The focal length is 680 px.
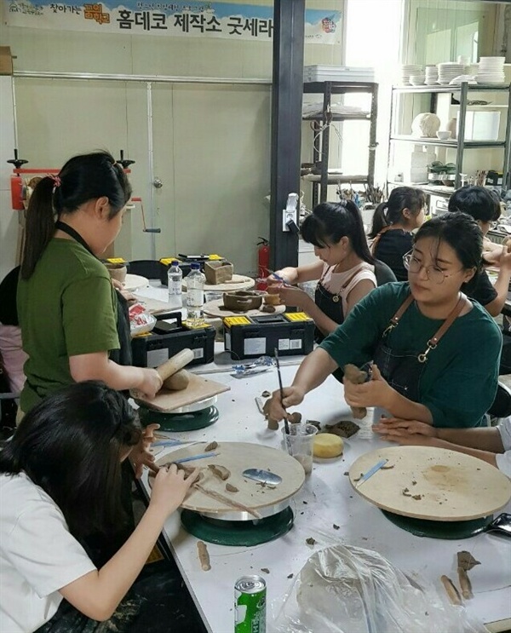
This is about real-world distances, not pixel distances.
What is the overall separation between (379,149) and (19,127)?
326 centimetres

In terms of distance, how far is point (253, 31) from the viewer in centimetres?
579

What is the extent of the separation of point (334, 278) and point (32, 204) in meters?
1.53

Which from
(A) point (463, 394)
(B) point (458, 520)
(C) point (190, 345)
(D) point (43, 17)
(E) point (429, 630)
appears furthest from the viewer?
(D) point (43, 17)

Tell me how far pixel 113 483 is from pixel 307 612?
1.50 ft

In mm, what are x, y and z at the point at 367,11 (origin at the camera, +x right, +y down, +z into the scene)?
(1010, -2750, 6176)

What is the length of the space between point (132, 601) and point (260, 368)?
45.8 inches

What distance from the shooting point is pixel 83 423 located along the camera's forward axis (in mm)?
1358

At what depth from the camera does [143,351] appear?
2516 millimetres

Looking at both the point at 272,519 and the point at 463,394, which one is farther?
the point at 463,394

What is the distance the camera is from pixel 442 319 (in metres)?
2.00

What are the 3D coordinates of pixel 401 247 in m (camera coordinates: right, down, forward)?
(0.81, -0.38, 3.79)

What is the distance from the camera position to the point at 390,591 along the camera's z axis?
4.10ft

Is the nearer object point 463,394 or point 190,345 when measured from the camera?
point 463,394

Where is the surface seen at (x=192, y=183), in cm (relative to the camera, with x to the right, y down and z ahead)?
(-56, -118, 607)

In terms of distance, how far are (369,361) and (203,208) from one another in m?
4.13

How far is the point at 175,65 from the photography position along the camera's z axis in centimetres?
574

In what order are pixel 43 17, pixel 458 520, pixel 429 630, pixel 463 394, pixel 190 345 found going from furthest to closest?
pixel 43 17 > pixel 190 345 > pixel 463 394 > pixel 458 520 > pixel 429 630

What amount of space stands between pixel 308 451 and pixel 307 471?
51 millimetres

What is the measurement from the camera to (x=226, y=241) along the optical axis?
6273 millimetres

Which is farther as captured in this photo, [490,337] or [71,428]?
[490,337]

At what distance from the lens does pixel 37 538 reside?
4.00ft

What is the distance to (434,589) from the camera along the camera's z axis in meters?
1.31
